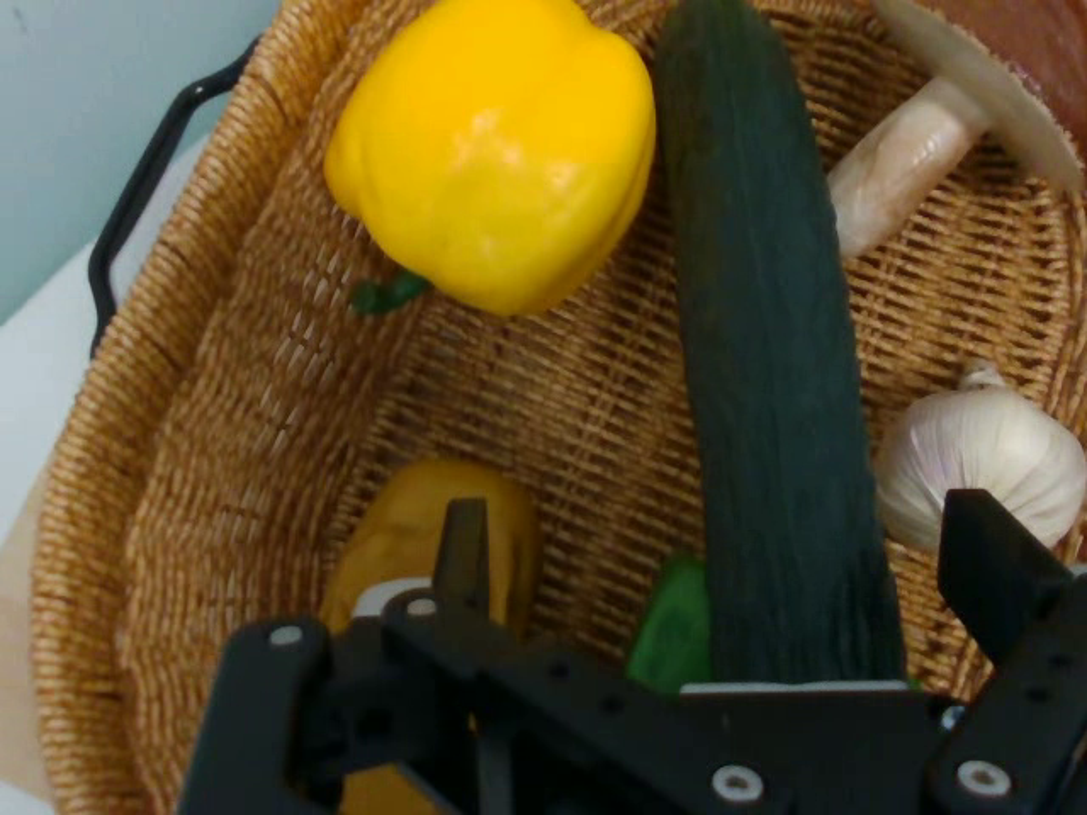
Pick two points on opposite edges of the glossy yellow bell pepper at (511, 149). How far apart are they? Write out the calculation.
Physical size ~ 7.6 cm
Endpoints: (376, 59), (627, 227)
Size in pixels = sqrt((627 - 376)**2 + (227 - 59)**2) = 302 px
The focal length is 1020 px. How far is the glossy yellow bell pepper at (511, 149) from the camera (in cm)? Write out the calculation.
Depth = focal length * physical size / size in pixels = 1020 * 7.6 / 302 = 25.7 cm
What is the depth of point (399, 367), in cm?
30.3
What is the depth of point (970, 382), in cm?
28.2
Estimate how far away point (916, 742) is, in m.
0.110
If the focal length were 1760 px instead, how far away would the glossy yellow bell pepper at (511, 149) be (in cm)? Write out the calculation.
Depth = focal length * physical size / size in pixels = 1760 * 7.6 / 302 = 44.3 cm
